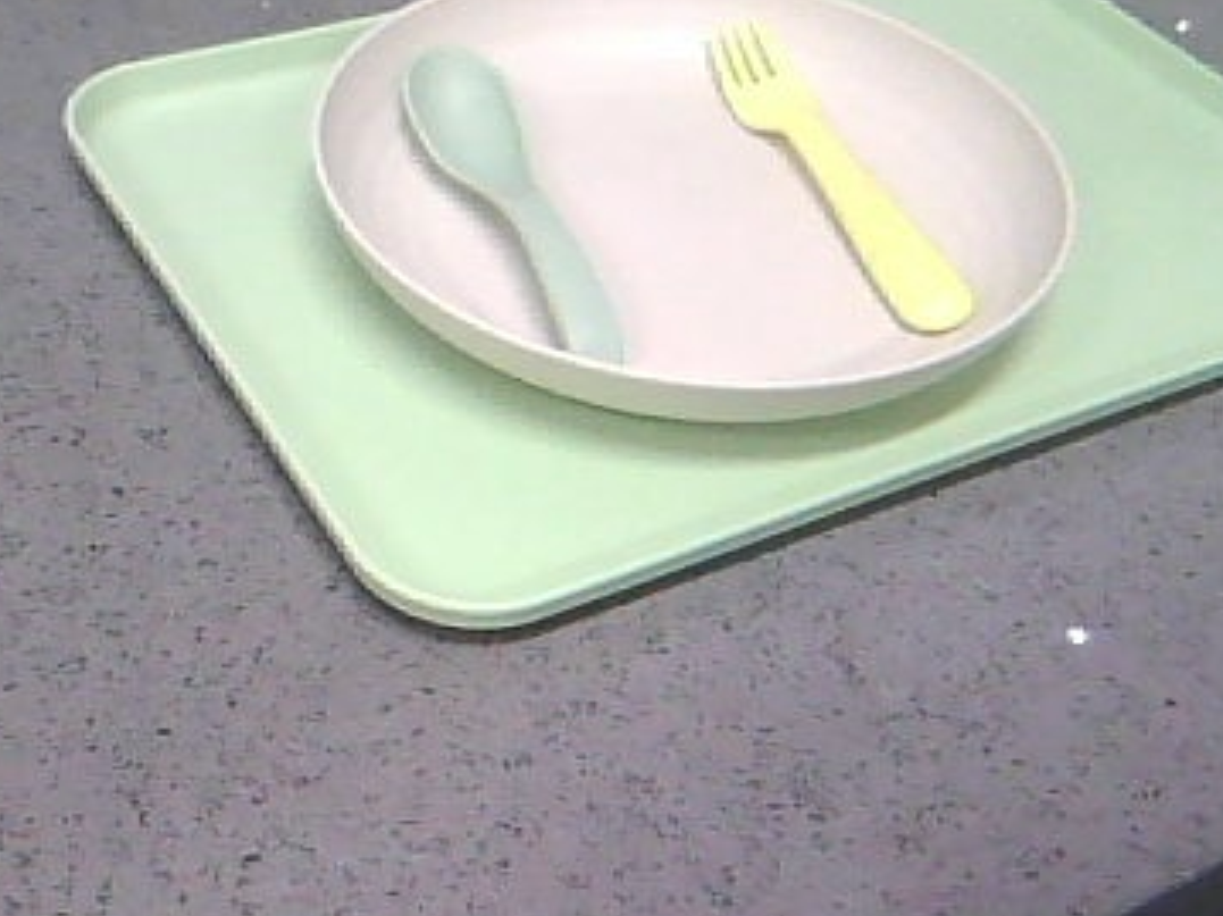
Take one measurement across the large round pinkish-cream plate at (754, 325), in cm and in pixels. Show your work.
Actual size: about 21.6 cm
Opposite edges: (313, 139), (1068, 247)
Size in the image = sqrt((1068 - 313)^2 + (247 - 139)^2) = 763 px
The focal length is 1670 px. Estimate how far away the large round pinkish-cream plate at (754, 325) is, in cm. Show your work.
Distance = focal length * actual size / size in the image = 1670 * 21.6 / 763 = 47.3 cm
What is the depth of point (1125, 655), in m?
0.410
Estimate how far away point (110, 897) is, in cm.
34.5
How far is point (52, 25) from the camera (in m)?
0.573
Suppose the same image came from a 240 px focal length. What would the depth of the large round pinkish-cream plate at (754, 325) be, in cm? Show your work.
Distance = focal length * actual size / size in the image = 240 * 21.6 / 763 = 6.8 cm
